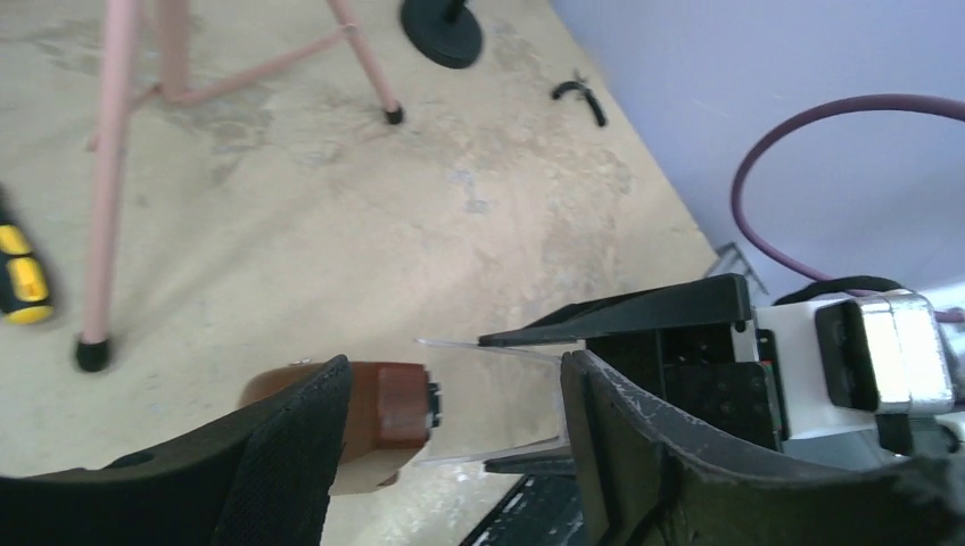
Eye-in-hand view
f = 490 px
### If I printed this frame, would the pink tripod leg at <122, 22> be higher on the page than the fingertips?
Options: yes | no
yes

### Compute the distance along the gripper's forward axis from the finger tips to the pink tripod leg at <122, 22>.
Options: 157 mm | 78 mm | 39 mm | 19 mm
157 mm

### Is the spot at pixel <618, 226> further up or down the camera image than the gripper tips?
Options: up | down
up

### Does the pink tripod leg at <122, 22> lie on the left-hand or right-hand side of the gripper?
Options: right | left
left

